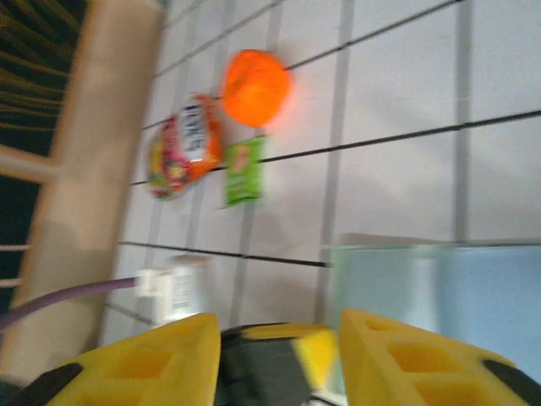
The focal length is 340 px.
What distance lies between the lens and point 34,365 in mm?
535

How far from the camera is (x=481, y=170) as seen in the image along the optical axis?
0.678ft

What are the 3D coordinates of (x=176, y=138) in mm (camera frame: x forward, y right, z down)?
(397, -112, -81)

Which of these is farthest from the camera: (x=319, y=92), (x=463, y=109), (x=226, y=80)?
(x=226, y=80)

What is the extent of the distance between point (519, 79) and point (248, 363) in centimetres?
23.9

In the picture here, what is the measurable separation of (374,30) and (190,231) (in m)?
0.294

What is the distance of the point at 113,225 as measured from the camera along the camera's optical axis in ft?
2.058

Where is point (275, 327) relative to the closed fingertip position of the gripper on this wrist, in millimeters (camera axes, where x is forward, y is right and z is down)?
(156, 2, 56)

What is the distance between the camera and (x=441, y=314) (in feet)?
0.665

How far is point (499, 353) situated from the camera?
0.593 ft

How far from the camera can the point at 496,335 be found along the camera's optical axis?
7.07 inches

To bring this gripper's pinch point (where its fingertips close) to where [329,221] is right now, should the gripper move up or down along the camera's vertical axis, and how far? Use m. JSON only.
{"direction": "up", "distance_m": 0.022}

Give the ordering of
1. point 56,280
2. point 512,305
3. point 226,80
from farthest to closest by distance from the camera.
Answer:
point 56,280 > point 226,80 > point 512,305

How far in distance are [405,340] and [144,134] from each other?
1.937 ft

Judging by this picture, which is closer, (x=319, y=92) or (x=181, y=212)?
(x=319, y=92)

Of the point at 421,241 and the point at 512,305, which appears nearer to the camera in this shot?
the point at 512,305

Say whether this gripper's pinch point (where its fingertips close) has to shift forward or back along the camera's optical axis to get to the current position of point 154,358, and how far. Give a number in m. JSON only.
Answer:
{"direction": "back", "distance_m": 0.022}

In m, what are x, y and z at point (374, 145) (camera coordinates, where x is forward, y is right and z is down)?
(0.263, 0.082, -0.048)

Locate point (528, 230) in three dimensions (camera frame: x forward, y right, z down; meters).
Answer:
(0.184, 0.144, 0.013)

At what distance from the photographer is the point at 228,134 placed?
15.79 inches

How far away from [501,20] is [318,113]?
5.78 inches

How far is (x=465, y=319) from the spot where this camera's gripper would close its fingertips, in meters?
0.152

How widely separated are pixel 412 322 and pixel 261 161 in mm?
209

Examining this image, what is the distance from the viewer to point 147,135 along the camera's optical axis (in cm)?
57.2

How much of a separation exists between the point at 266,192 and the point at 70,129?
17.42 inches

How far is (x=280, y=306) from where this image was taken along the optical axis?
29.4 cm

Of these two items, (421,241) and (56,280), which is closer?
(421,241)
